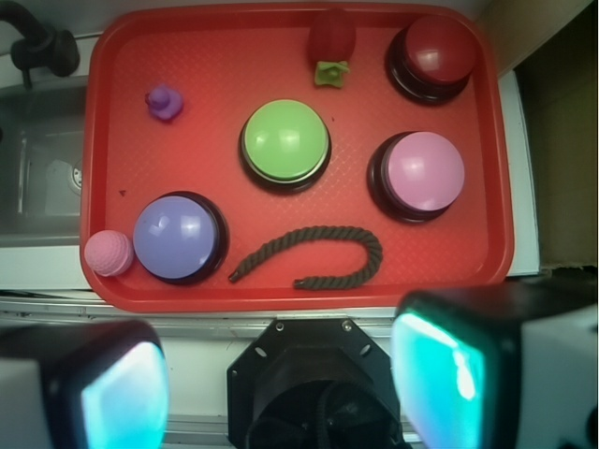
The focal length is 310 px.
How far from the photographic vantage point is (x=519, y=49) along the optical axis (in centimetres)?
26.3

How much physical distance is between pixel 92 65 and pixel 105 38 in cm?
3.2

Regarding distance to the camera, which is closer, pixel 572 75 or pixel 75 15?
pixel 572 75

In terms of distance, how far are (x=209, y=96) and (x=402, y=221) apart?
22.7cm

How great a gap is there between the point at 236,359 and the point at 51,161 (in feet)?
1.005

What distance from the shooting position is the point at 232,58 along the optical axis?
1.010ft

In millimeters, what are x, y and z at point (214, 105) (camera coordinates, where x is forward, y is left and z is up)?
(304, 69, 123)

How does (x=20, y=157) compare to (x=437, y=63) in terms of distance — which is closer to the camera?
(x=437, y=63)

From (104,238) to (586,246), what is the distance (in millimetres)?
436

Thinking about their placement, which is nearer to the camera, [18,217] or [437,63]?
[437,63]

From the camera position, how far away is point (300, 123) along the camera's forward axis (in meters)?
0.270

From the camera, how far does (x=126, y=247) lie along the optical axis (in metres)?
0.272

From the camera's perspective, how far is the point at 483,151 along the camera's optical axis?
0.305 metres

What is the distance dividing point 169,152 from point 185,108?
0.046 m

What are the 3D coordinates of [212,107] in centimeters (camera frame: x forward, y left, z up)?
(30.3, 7.1, 12.1)

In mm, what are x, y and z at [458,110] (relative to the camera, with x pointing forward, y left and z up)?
(309, -180, 122)

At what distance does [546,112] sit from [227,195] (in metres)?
0.333

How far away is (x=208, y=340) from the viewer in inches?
11.45

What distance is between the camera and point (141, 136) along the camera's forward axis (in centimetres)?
30.0

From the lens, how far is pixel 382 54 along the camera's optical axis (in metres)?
0.311

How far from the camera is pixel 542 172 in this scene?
0.988 ft
